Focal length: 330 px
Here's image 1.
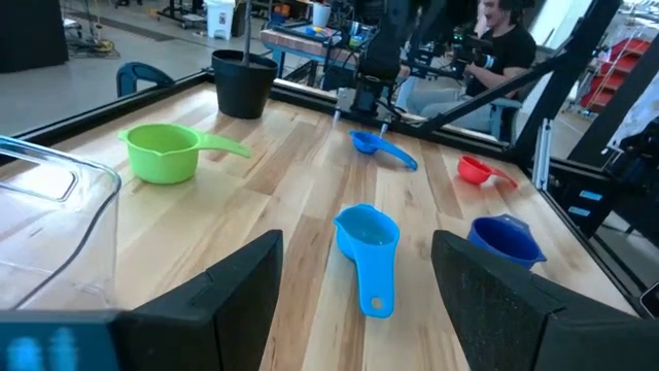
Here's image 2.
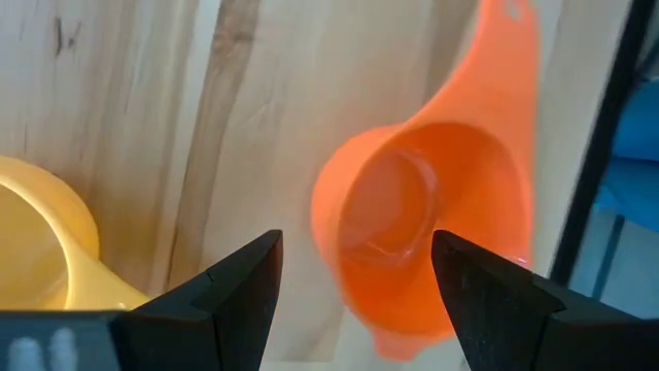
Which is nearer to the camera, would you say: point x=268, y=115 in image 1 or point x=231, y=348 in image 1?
point x=231, y=348 in image 1
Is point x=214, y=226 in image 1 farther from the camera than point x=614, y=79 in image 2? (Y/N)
Y
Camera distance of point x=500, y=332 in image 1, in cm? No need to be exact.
7 centimetres
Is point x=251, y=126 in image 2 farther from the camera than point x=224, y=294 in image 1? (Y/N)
Y
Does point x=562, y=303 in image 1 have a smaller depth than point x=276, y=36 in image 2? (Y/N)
Y
